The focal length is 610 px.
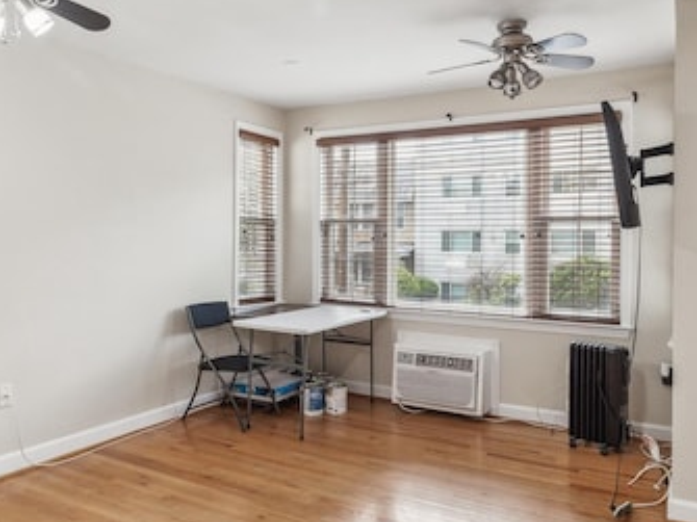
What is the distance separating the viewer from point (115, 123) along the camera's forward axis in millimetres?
3933

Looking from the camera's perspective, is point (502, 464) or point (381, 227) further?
point (381, 227)

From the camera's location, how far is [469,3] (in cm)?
304

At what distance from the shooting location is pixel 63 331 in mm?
3642

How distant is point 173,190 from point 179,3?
1.64m

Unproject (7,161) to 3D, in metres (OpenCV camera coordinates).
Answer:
(-1.91, -0.56, 3.32)

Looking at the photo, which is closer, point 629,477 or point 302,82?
point 629,477

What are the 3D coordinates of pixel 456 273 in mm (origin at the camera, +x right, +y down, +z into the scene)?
(846, 100, 4858)

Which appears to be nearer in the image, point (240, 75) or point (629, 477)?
point (629, 477)

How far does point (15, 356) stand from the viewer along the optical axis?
3.39 m

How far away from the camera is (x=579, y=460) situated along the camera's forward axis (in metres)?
3.74

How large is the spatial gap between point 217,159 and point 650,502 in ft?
11.9

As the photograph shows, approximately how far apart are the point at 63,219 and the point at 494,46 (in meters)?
2.67

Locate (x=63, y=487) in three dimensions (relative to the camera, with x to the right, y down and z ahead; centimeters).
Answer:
(-153, 122, 318)

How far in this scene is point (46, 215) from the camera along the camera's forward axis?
3525 mm

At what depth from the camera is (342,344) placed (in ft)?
17.2

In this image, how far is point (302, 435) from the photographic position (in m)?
4.09

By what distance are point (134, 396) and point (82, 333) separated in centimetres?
63

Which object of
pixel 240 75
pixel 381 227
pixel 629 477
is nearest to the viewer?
pixel 629 477

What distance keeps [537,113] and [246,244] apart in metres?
2.52

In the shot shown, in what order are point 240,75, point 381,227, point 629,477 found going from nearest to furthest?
point 629,477 < point 240,75 < point 381,227

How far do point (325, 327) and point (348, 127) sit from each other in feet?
6.29

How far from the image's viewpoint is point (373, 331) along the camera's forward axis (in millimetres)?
5109
